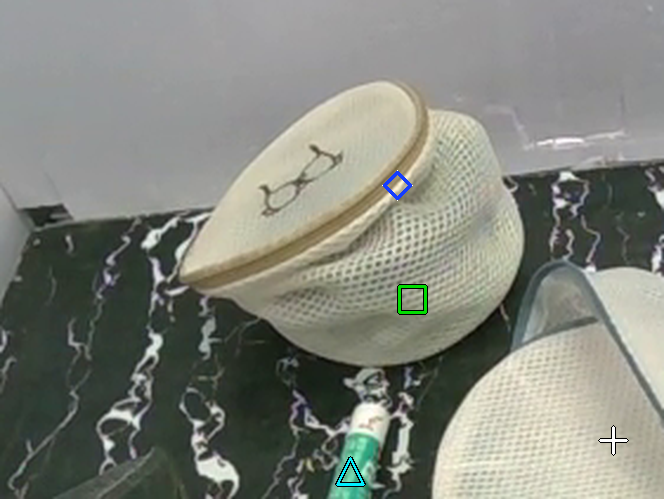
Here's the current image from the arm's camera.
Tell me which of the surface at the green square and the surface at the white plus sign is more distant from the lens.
surface at the green square
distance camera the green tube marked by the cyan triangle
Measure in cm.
50.1
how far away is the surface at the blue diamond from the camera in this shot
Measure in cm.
52.7
